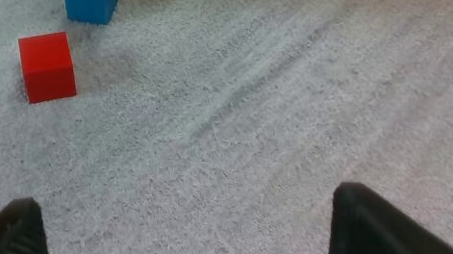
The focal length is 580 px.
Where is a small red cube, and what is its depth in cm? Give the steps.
Position in the image: (45, 54)
Endpoints: (42, 36), (52, 99)
Span in pixels = √((52 - 42)² + (99 - 36)²) = 64 px
Actual span ≈ 5.3 cm
Distance from the camera = focal length · actual span / span in pixels = 580 · 5.3 / 64 = 48.0 cm
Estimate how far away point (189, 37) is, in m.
0.534
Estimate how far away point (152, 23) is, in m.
0.547
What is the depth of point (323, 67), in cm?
50.6
